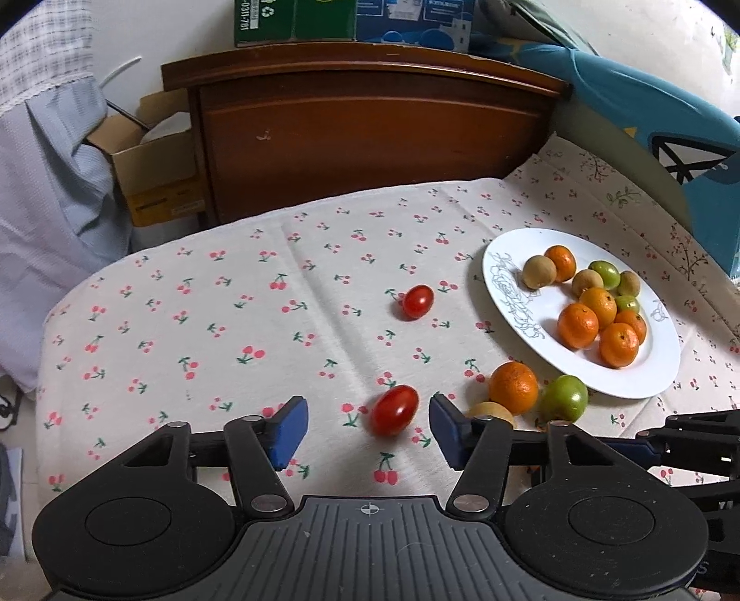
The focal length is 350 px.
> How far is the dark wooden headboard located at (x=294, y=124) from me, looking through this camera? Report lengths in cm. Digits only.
30.8
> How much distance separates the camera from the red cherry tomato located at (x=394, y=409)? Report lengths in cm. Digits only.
17.3
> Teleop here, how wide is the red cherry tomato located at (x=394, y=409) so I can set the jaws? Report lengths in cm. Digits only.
2.0
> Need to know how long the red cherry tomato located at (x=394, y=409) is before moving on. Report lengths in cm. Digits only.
3.1
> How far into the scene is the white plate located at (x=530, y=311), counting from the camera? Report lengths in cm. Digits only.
24.6
